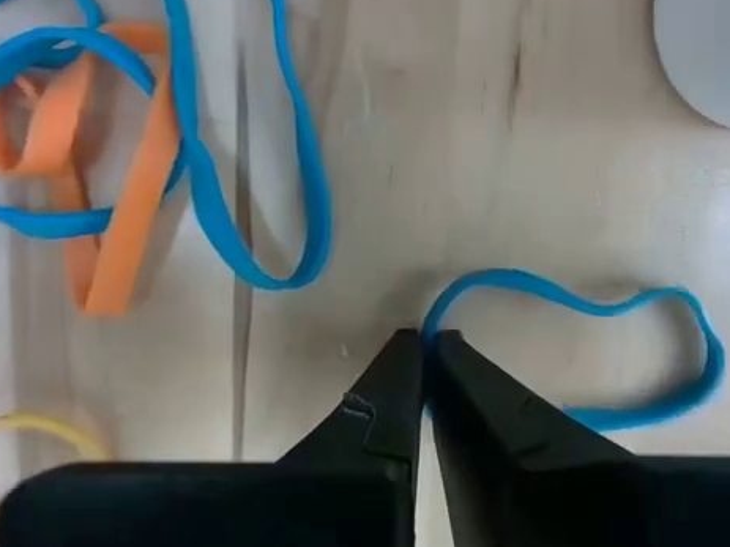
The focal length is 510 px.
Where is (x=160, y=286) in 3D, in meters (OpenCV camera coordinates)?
(-0.042, 0.003, 0.108)

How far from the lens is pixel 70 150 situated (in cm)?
9.6

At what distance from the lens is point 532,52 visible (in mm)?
107

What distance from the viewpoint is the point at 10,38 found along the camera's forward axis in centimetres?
9.9

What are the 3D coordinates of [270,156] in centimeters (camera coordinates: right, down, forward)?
(-1.9, -2.4, 10.6)

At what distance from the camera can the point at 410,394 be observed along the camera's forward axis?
7.6cm

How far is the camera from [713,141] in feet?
0.37

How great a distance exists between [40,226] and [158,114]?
32mm

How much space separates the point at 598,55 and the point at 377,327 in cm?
7.5

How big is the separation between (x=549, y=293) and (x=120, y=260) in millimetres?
87

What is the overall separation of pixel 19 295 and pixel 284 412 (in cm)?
5.9

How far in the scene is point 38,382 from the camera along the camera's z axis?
0.356 ft

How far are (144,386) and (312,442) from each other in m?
0.06

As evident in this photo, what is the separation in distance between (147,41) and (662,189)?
0.11 m

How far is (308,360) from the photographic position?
11.2 cm

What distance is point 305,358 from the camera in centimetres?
11.2

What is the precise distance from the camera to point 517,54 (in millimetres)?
107

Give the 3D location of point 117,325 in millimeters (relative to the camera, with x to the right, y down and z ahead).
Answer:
(-51, 11, 108)
